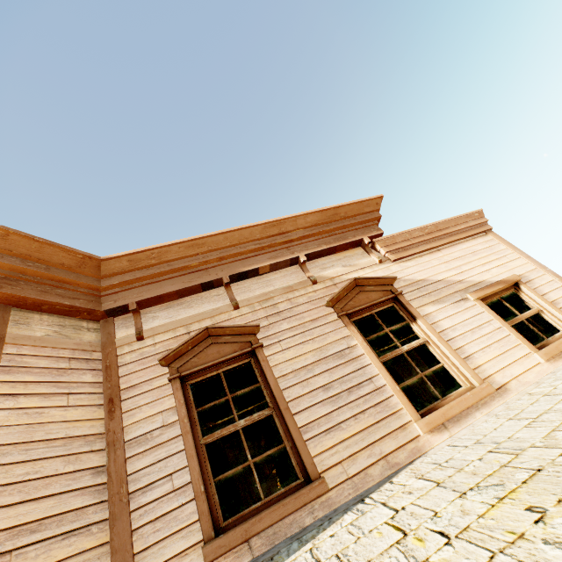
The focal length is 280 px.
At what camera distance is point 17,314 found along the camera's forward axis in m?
3.35

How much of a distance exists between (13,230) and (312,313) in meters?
4.04

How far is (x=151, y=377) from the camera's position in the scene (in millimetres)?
3600

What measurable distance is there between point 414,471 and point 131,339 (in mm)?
3754

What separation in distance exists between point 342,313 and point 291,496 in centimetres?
243

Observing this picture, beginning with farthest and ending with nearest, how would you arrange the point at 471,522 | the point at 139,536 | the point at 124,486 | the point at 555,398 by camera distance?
the point at 555,398 > the point at 124,486 > the point at 139,536 > the point at 471,522

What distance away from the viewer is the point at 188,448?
3064 millimetres

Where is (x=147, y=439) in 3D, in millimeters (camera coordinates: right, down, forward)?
(-1479, 1763, 3125)

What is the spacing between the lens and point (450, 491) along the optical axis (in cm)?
217

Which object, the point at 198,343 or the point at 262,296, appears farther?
the point at 262,296

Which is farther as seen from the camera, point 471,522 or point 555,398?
point 555,398

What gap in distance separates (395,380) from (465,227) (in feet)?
13.2

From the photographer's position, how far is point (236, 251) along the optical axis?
187 inches

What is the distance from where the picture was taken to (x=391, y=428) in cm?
334

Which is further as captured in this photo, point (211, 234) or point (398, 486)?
point (211, 234)

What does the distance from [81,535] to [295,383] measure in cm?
244

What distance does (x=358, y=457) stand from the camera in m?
3.12

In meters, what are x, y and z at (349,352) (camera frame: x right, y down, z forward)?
(0.97, 1.02, 3.99)

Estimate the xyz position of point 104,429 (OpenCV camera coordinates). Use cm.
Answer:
(-196, 166, 313)

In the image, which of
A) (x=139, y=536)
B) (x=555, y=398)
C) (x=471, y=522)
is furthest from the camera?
(x=555, y=398)

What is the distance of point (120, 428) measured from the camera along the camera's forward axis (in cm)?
314

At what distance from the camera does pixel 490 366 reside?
396 cm

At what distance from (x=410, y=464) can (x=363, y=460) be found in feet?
1.62
